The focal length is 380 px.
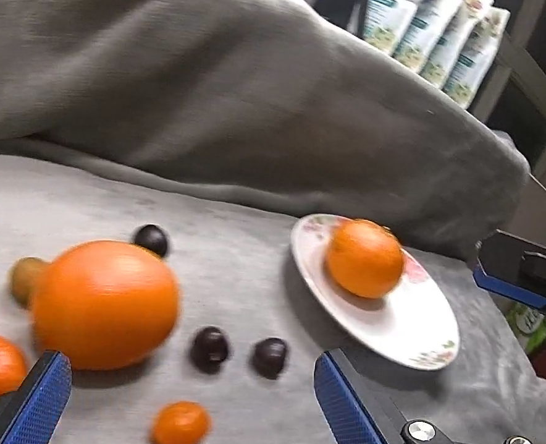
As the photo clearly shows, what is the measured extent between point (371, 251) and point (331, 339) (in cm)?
7.9

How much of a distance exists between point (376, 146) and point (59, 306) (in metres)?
0.344

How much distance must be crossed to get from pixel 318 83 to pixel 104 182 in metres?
0.207

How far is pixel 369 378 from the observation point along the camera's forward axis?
0.254m

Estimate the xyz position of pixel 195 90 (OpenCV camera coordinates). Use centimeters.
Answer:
(-6.3, -11.5, 31.2)

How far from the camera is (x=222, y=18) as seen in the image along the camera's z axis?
0.274m

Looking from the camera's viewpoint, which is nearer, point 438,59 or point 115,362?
point 115,362

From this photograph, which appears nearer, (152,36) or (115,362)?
(115,362)

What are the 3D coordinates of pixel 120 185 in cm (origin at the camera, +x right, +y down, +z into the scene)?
(-13.0, -3.3, 30.8)

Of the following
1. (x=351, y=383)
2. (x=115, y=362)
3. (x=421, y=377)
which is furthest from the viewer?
(x=421, y=377)

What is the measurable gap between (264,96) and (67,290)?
9.44 inches

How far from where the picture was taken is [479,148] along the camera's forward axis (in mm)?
438

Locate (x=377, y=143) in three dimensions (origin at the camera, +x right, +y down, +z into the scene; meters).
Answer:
(0.114, -0.083, 0.391)

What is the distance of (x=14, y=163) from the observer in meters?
0.262

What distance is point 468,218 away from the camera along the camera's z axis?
507 millimetres

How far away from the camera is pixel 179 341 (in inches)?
8.31

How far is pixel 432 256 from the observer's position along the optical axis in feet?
1.654

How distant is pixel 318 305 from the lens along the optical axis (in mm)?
300

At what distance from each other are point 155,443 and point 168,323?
0.060 metres

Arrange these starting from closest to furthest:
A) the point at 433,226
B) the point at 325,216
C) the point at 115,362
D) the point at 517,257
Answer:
the point at 517,257 → the point at 115,362 → the point at 325,216 → the point at 433,226

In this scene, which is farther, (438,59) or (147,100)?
(438,59)

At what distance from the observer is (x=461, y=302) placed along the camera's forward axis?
0.440 meters

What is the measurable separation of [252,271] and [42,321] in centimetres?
17.8
